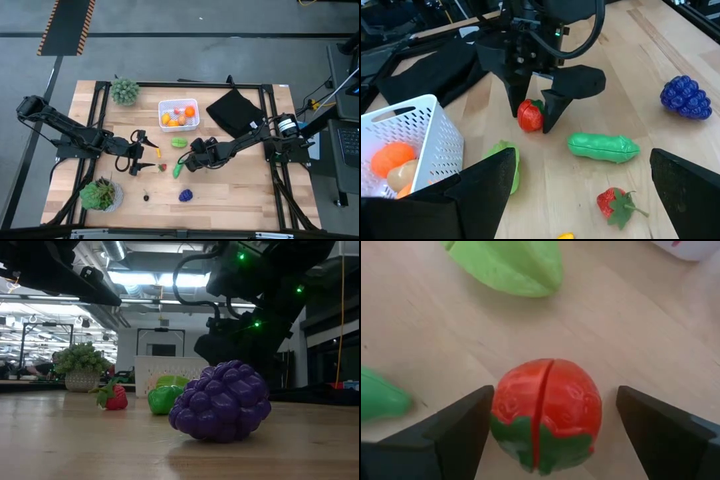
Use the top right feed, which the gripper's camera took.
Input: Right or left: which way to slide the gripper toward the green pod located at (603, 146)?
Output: Right for the green pod located at (603, 146).
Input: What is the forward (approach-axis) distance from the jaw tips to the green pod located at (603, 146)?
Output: I'd say 0.132 metres.
